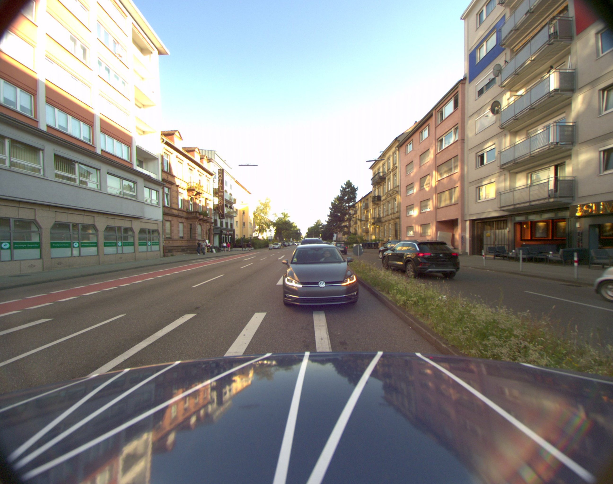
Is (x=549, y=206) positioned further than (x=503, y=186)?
No

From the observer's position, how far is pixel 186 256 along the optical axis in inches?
995

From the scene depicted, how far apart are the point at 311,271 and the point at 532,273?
11486mm

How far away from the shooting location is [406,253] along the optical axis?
9329mm

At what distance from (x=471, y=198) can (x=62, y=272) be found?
97.8 feet

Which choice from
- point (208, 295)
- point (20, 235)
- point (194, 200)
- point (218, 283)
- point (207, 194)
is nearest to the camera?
point (208, 295)

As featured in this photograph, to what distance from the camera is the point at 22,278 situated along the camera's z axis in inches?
428

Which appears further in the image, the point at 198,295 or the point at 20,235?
the point at 20,235

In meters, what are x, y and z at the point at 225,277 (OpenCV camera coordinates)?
(-4.05, 1.65, 10.61)

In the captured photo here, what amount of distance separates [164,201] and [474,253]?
3118 centimetres

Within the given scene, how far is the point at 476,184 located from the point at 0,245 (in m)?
30.8

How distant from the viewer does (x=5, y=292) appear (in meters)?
8.73

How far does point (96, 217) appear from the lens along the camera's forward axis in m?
15.9

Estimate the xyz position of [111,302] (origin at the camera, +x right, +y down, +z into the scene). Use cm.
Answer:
(-605, 180, 664)

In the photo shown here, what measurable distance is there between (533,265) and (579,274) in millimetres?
3135

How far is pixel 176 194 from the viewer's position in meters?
26.1

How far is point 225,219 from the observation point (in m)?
36.5

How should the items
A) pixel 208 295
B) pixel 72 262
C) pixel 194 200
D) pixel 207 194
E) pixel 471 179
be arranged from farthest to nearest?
pixel 207 194 → pixel 194 200 → pixel 471 179 → pixel 72 262 → pixel 208 295

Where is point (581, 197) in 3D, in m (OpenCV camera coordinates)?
(13.99, -2.38, 11.00)

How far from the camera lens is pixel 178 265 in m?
18.2

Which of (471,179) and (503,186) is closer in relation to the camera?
(503,186)

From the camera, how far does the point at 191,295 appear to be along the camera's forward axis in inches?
283

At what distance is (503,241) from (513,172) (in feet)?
16.6
